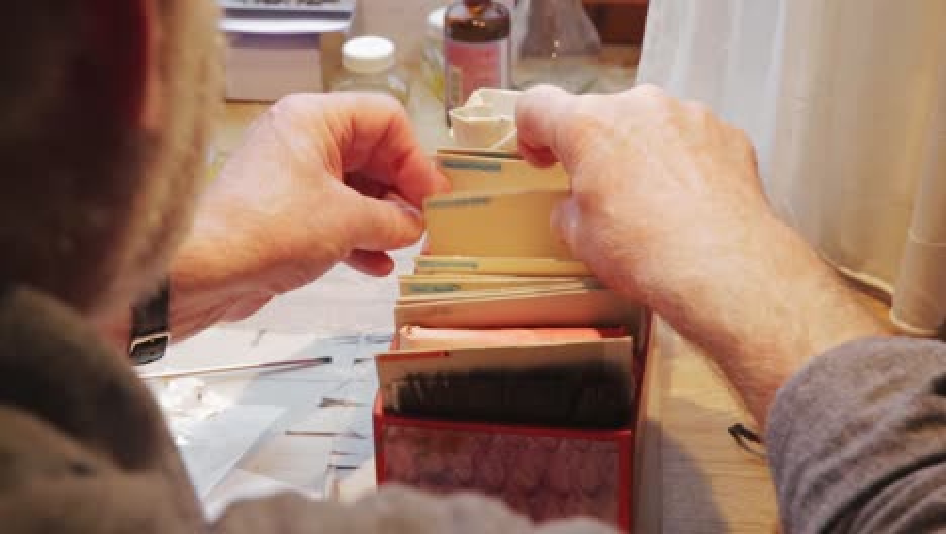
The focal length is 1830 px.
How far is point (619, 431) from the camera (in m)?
0.777
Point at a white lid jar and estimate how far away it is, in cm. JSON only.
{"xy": [370, 69], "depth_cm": 116.5}
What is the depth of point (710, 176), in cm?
82.7
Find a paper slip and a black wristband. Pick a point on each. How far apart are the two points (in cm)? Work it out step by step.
Paper slip: pixel (498, 361), depth: about 77.4 cm
Black wristband: pixel (150, 328), depth: about 85.2 cm
Offset in the image plane: about 16.1 cm
Depth offset = 85.2 - 77.4 = 7.8 cm
Total distance = sqrt(offset in the image plane^2 + depth offset^2) = sqrt(16.1^2 + 7.8^2) = 17.9 cm
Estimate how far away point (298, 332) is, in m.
0.980
